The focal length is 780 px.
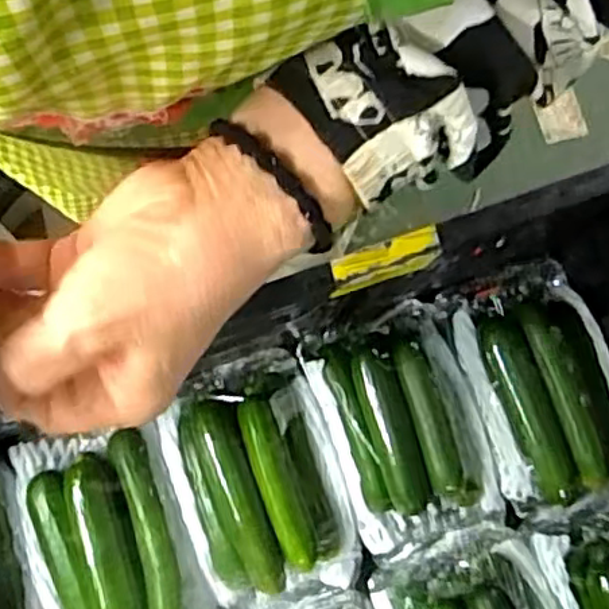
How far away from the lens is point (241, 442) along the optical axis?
0.548 m

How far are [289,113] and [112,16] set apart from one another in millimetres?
96

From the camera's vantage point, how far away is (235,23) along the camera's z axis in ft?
0.627

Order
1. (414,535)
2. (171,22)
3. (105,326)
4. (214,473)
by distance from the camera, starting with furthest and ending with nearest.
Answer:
(414,535), (214,473), (105,326), (171,22)

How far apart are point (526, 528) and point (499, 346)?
13.9cm

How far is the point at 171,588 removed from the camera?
0.536 meters

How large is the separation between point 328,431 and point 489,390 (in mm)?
121

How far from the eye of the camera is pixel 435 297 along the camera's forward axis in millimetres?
609

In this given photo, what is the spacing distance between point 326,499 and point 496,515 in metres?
0.125

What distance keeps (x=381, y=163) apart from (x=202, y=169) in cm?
6.3

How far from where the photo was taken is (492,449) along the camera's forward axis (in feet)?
1.904

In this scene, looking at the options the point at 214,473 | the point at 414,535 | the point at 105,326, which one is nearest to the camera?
the point at 105,326

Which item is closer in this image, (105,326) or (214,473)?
(105,326)

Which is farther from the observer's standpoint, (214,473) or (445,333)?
(445,333)

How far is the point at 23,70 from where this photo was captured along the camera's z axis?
185 mm

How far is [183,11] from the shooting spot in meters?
0.183

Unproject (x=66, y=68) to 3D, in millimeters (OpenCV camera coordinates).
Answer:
(-62, -62, 198)

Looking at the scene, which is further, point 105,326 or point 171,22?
point 105,326

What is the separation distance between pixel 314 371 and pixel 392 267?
0.612 feet

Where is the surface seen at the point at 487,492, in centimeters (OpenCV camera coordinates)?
(13.4, 13.8, 59.1)

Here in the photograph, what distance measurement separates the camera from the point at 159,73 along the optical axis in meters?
0.218

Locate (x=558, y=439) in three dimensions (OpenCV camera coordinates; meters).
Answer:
(0.177, 0.094, 0.561)

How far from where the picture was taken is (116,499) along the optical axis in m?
0.537
